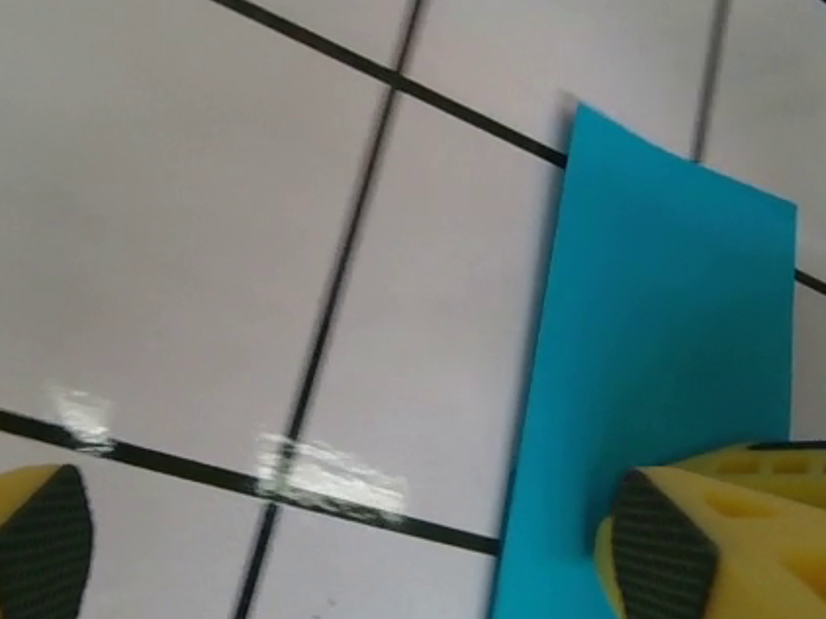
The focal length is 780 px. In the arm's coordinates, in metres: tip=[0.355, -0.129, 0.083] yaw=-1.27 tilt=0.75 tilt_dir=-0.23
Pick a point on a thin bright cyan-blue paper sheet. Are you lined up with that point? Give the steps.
Thin bright cyan-blue paper sheet: pixel (664, 343)
Where the gripper would land if it went straight down: (195, 438)
Offset right in the picture ≈ 0.131 m
Offset up in the picture ≈ 0.020 m
Picture right, in the arm's axes = (cos(yaw), sin(yaw)) = (cos(-1.27), sin(-1.27)) = (0.296, -0.955)
Picture up, in the arm's axes = (-sin(yaw), cos(yaw)) = (0.955, 0.296)
Move = offset right · picture right + offset up · picture up = 0.131 · (0.296, -0.955) + 0.020 · (0.955, 0.296) = (0.058, -0.119) m
New position = tip + move = (0.355, -0.129) + (0.058, -0.119) = (0.413, -0.248) m
Distance to move = √(0.058² + (-0.119)²) = 0.132 m
Lined up (within 0.02 m)? 0.132 ≥ 0.02, so no
